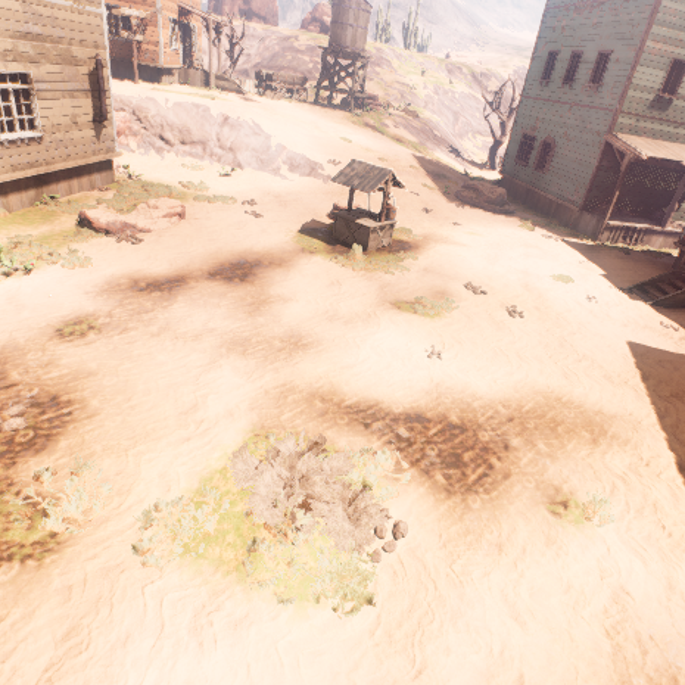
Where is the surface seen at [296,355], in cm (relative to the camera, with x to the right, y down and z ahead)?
(-79, 23, 855)

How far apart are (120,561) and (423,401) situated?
4.73m

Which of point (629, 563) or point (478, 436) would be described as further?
point (478, 436)

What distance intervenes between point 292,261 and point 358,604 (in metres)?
9.48

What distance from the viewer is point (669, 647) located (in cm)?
463

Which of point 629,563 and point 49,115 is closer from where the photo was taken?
point 629,563

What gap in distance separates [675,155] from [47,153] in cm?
2192

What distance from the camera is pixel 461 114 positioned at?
43385 mm

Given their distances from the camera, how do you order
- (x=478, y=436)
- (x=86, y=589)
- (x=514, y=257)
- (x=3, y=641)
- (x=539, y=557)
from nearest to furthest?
(x=3, y=641) → (x=86, y=589) → (x=539, y=557) → (x=478, y=436) → (x=514, y=257)

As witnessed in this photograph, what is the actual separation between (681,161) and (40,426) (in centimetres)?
2189

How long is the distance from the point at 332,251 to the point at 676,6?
16.4 metres

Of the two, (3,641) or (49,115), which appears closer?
(3,641)

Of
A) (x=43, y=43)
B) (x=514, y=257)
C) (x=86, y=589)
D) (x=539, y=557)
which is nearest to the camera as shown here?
(x=86, y=589)

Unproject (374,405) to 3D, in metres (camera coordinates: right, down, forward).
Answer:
(0.54, 1.01, 7.51)

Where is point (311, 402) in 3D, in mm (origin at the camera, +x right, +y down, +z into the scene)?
(-457, 933, 7384)

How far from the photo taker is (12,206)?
13029mm

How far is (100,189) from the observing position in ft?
52.5

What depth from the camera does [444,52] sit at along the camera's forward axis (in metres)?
65.9

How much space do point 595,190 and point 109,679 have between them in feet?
74.0

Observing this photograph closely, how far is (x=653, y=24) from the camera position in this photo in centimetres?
1678

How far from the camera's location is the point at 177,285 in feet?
34.8

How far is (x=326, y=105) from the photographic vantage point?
34.0 meters

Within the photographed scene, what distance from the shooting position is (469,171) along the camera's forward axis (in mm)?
31773
